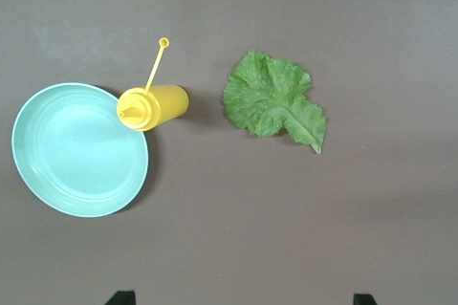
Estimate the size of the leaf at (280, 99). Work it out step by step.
Real span ~ 14.1 cm
Edge pixels: (227, 84), (321, 111)
Apparent span = sqrt((321 - 227)**2 + (111 - 84)**2) = 98 px
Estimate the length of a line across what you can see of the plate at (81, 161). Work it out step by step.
Real span ~ 20.0 cm
Edge pixels: (35, 94), (121, 207)
Apparent span = sqrt((121 - 35)**2 + (207 - 94)**2) = 142 px
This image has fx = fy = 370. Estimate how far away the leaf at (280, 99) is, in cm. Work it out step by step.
Depth = focal length * real span / apparent span = 370 * 14.1 / 98 = 53.2 cm
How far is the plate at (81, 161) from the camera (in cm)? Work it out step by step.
Depth = focal length * real span / apparent span = 370 * 20.0 / 142 = 52.1 cm
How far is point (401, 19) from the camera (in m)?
0.507
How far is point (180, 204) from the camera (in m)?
0.576
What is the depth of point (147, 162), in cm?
53.9
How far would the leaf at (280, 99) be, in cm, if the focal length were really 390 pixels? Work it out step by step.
Depth = focal length * real span / apparent span = 390 * 14.1 / 98 = 56.1 cm
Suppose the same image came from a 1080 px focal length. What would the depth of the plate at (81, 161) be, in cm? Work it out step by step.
Depth = focal length * real span / apparent span = 1080 * 20.0 / 142 = 152.1 cm
